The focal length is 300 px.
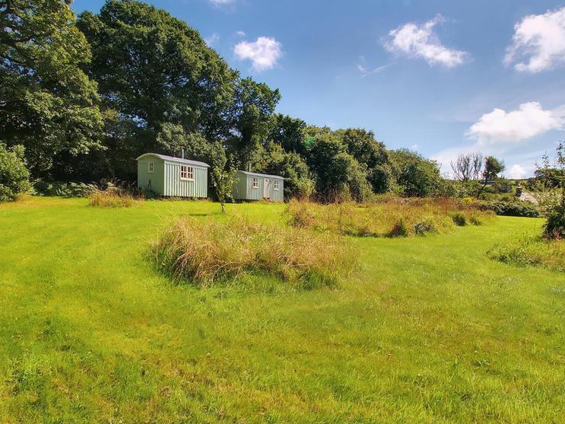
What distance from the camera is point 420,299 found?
15.5 ft

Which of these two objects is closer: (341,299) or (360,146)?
(341,299)

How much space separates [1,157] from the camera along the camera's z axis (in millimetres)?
11763

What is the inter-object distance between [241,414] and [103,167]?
81.4 feet

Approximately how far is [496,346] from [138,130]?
984 inches

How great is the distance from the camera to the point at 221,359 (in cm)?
291

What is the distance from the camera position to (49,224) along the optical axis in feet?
24.7

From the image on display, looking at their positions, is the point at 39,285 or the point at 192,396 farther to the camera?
the point at 39,285

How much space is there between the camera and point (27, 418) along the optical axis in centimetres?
207

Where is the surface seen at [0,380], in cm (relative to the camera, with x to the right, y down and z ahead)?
(-236, 139, 238)

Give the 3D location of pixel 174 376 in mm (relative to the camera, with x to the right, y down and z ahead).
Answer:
(-964, 1437, 2620)

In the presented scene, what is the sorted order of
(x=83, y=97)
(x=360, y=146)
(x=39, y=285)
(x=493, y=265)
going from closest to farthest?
(x=39, y=285) → (x=493, y=265) → (x=83, y=97) → (x=360, y=146)

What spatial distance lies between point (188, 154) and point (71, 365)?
71.8ft

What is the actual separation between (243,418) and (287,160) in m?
27.1

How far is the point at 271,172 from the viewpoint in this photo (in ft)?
92.6

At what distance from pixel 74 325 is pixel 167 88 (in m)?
24.2

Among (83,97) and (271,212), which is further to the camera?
(83,97)

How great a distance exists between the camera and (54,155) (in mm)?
17975

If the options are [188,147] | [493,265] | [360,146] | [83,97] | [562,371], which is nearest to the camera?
[562,371]

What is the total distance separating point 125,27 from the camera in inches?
806

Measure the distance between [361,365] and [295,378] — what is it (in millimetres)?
685

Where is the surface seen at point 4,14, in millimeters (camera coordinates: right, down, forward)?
(-15734, -11193, 15447)

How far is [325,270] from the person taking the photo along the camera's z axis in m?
5.19
